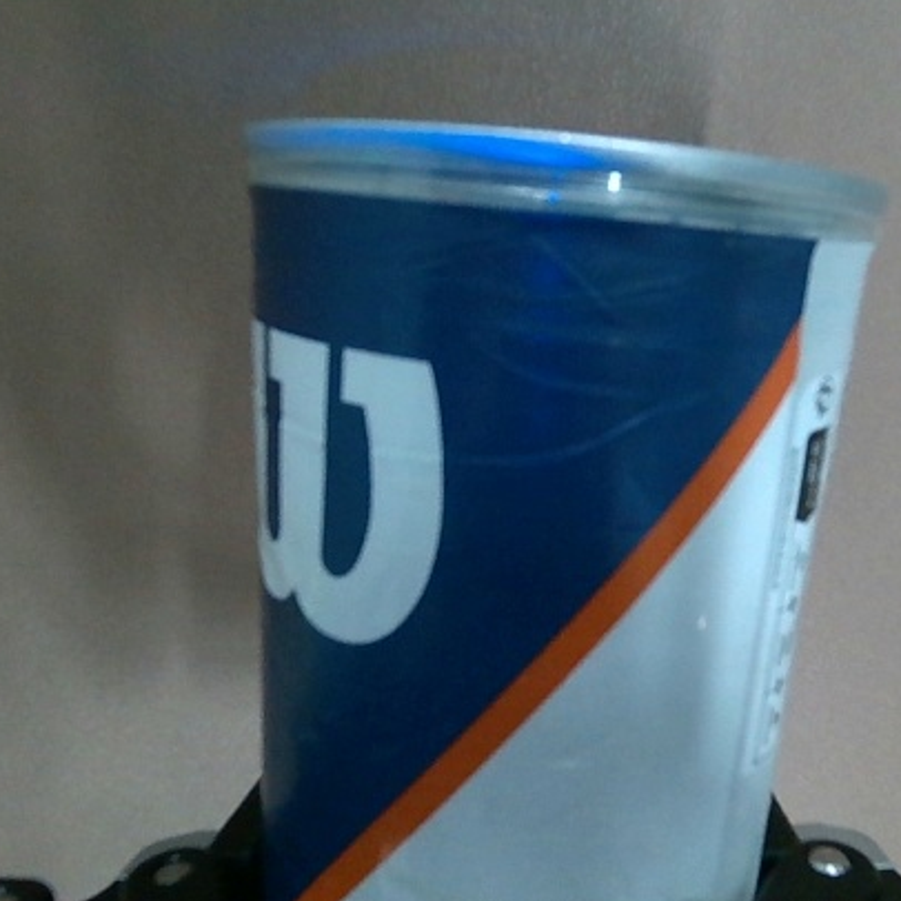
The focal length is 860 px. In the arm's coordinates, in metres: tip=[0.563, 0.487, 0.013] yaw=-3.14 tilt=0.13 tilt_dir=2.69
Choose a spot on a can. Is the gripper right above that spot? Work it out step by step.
Can: pixel (551, 356)
Where the gripper would land: (511, 732)
Offset right in the picture ≈ 0.000 m
Offset up in the picture ≈ 0.082 m
Picture right, in the arm's axes = (cos(yaw), sin(yaw)) = (cos(-3.14), sin(-3.14)) = (-1.000, -0.002)
Picture up, in the arm's axes = (-sin(yaw), cos(yaw)) = (0.002, -1.000)
Move = offset right · picture right + offset up · picture up = 0.000 · (-1.000, -0.002) + 0.082 · (0.002, -1.000) = (0.000, -0.082) m
Target = tip + move = (0.563, 0.487) + (0.000, -0.082) = (0.563, 0.405) m
Distance to move = √(0.000² + (-0.082)²) = 0.082 m
Lined up (within 0.02 m)? 0.082 ≥ 0.02, so no
